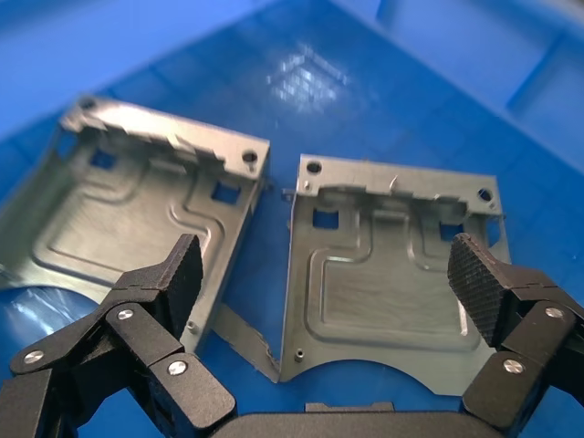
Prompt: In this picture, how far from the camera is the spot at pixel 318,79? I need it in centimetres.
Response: approximately 31.0 cm

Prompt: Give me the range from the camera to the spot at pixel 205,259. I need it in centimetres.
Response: approximately 22.9 cm

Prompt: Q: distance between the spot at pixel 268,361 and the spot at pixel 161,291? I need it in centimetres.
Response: approximately 11.5 cm

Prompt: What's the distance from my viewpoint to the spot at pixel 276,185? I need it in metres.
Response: approximately 0.264 m

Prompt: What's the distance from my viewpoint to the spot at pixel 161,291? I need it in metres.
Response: approximately 0.114 m

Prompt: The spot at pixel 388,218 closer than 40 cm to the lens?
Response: yes

